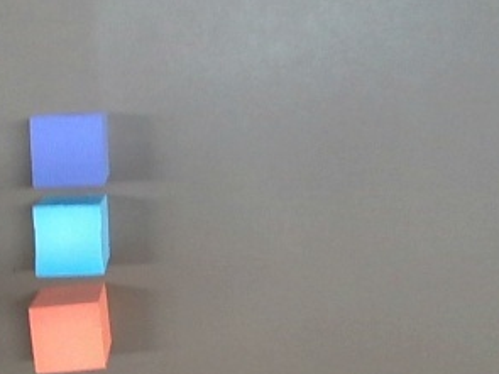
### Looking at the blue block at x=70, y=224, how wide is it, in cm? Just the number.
6.1

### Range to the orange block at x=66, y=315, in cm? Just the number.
57.2

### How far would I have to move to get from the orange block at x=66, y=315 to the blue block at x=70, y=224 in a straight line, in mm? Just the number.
81

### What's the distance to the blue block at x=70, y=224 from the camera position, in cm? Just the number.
56.8

